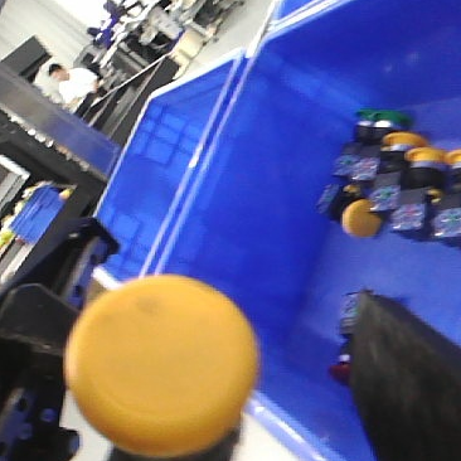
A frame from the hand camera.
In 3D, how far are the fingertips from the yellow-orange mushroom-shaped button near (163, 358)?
0.4cm

